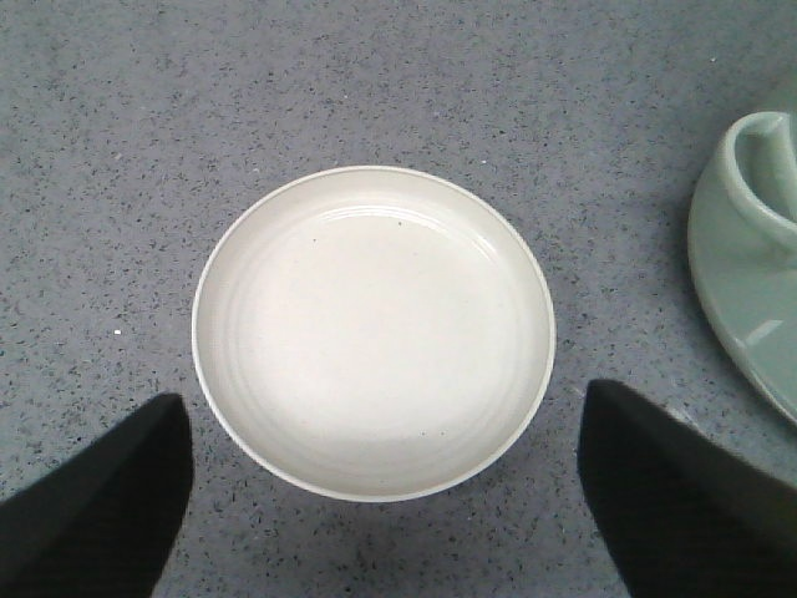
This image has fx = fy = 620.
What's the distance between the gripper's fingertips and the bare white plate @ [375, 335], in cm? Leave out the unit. 22.6
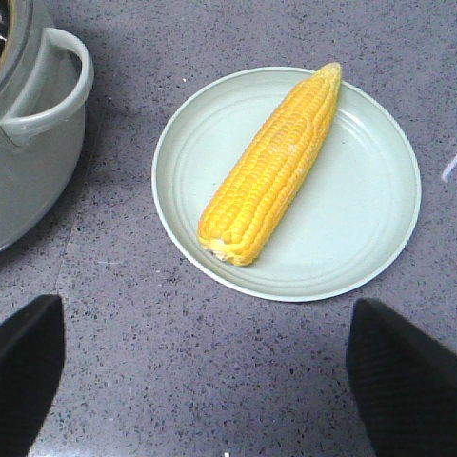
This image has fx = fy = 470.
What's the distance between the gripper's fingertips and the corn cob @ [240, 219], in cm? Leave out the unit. 19.0
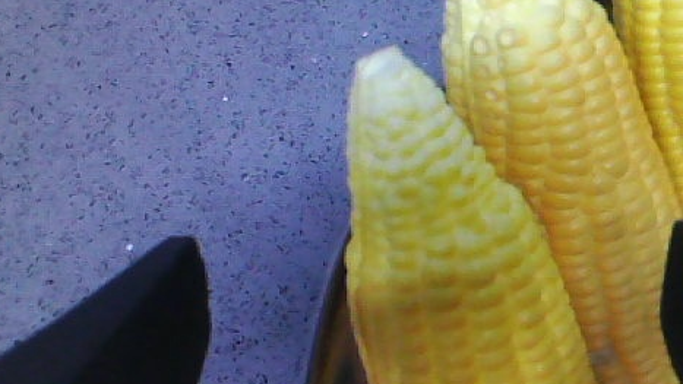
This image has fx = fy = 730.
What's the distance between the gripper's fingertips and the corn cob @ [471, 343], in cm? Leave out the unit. 2.2
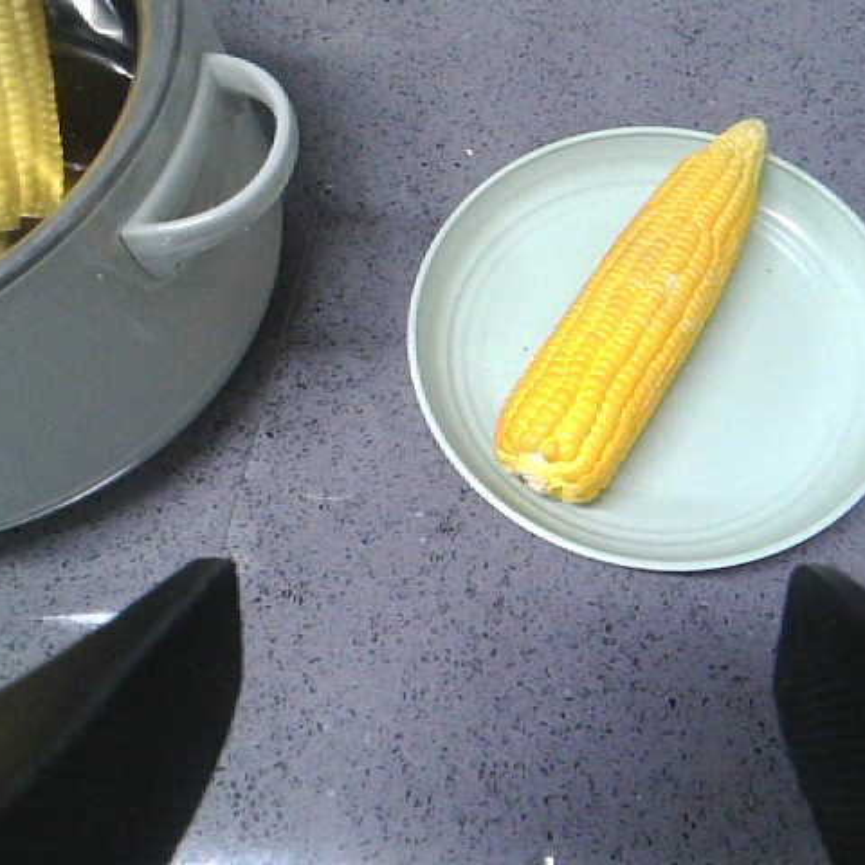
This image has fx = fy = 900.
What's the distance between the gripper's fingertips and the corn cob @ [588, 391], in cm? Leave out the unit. 19.4
